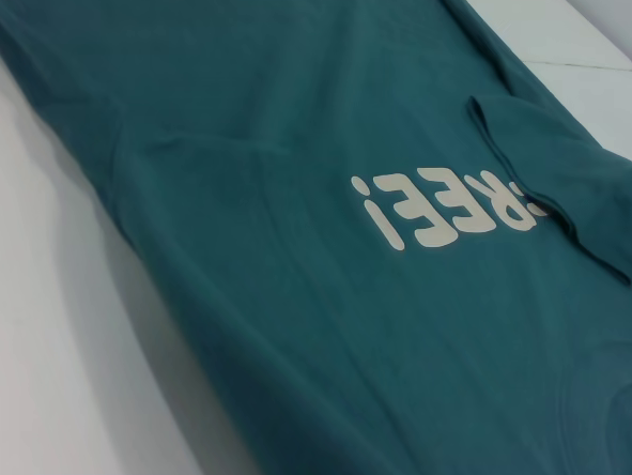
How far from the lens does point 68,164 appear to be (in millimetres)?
274

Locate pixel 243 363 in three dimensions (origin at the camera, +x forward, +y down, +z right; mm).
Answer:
(232, 45, -26)

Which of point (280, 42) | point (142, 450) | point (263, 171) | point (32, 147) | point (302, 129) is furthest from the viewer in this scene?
point (280, 42)

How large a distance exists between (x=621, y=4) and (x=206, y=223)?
74.7 centimetres

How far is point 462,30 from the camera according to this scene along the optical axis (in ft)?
1.978

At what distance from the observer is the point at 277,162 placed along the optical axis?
1.105 feet

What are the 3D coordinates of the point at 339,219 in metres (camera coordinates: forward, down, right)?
(0.328, -0.009, 0.012)

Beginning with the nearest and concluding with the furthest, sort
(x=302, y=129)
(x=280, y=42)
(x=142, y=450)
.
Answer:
(x=142, y=450)
(x=302, y=129)
(x=280, y=42)

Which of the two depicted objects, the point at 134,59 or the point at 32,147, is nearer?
the point at 32,147

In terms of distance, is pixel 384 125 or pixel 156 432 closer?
pixel 156 432

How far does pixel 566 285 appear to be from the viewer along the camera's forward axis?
1.259 feet

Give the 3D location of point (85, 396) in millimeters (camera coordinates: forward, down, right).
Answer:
(209, 51, -75)

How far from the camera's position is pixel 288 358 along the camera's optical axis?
249mm

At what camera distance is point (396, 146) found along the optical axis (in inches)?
15.95

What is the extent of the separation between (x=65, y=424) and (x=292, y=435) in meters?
0.073

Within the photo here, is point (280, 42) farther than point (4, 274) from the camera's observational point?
Yes

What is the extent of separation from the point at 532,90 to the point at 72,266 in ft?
1.430

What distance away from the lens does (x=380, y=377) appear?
26.7 centimetres

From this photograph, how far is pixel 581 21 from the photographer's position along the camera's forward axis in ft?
2.700

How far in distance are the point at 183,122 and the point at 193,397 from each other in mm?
150

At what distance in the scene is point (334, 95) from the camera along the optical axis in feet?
1.352

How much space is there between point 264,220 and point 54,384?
0.123 m

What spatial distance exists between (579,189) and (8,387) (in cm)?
39.8
